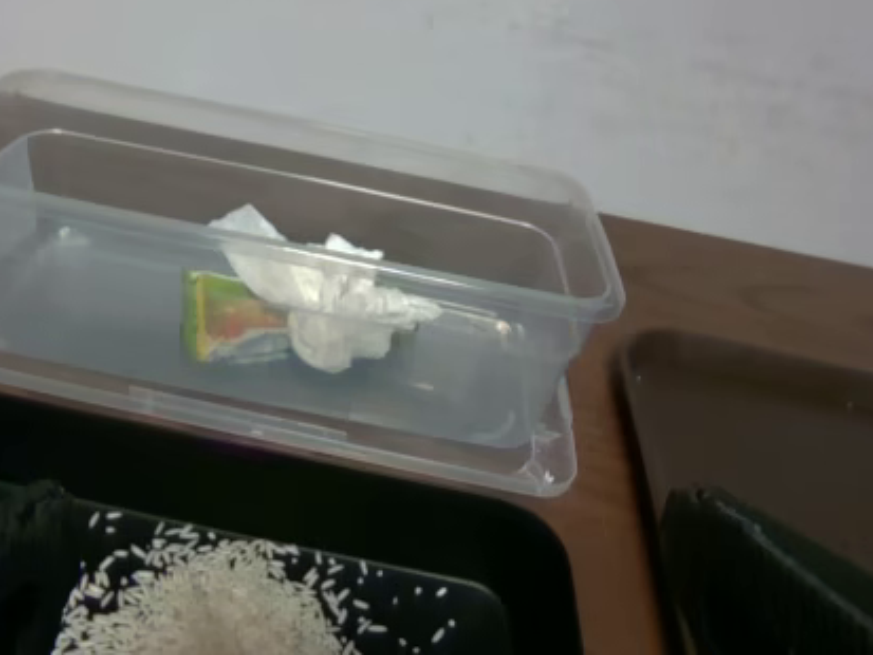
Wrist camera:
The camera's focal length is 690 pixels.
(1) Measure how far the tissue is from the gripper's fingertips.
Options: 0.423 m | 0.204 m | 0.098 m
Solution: 0.204 m
